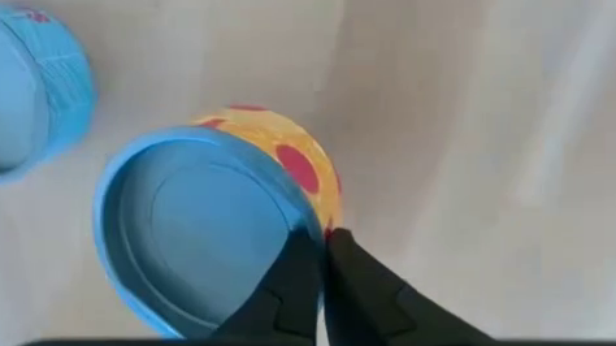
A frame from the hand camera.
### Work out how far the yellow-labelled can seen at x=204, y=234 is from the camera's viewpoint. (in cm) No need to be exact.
12 centimetres

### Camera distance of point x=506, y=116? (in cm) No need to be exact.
16 centimetres

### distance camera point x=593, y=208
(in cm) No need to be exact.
17 centimetres

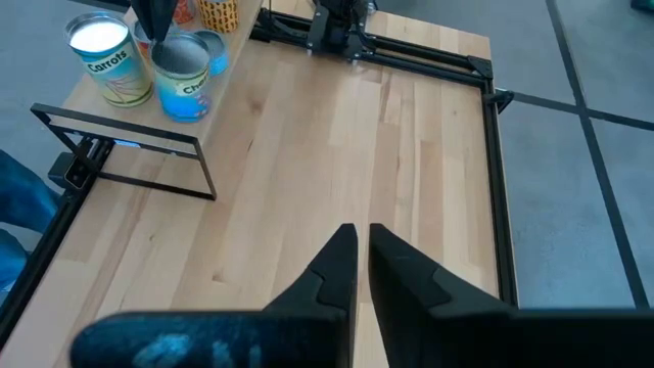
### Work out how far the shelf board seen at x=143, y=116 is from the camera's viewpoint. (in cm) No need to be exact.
46 centimetres

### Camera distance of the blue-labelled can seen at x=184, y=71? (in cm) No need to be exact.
39 centimetres

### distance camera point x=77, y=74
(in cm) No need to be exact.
165 centimetres

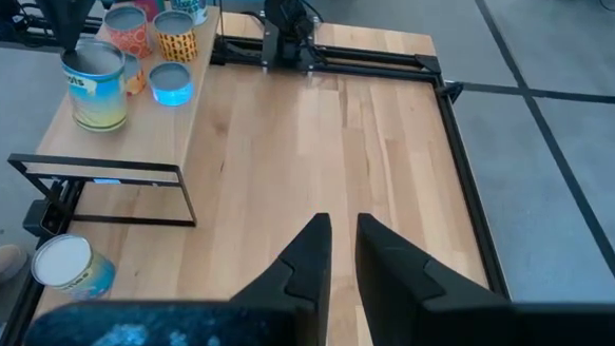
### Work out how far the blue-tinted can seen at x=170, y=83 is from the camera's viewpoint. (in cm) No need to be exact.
52 centimetres

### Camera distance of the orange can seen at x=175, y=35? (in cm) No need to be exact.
53 centimetres

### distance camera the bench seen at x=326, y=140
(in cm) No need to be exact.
72 centimetres

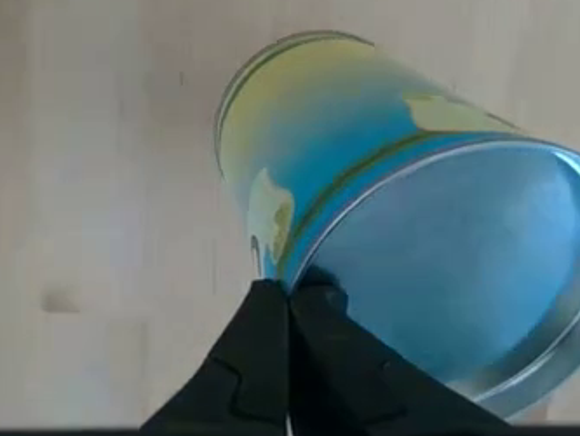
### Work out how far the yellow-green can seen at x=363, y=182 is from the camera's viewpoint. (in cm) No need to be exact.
9 centimetres

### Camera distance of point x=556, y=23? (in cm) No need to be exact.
22 centimetres

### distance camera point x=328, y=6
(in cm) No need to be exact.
22 centimetres

